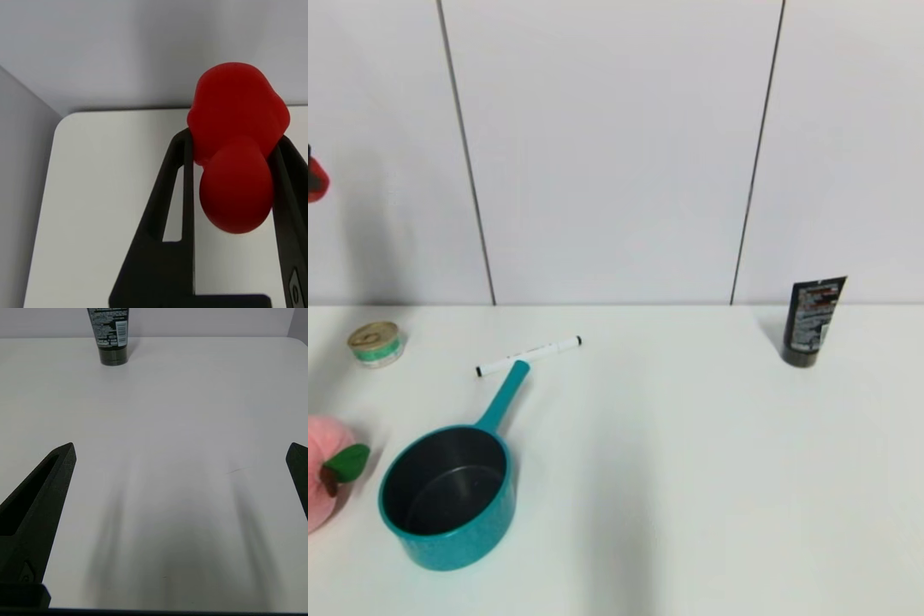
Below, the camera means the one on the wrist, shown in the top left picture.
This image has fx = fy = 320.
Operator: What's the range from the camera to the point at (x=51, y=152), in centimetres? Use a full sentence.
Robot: The distance from the camera to the point at (x=51, y=152) is 45.2 cm.
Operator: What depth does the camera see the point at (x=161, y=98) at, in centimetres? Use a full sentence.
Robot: The point at (x=161, y=98) appears at a camera distance of 41.2 cm.
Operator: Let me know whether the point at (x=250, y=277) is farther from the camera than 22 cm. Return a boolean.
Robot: true
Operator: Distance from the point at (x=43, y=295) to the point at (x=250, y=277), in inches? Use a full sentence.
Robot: The distance from the point at (x=250, y=277) to the point at (x=43, y=295) is 9.2 in.
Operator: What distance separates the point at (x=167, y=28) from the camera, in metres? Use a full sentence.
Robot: Along the camera's viewing axis, the point at (x=167, y=28) is 0.291 m out.
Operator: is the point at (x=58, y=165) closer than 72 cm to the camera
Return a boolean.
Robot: true
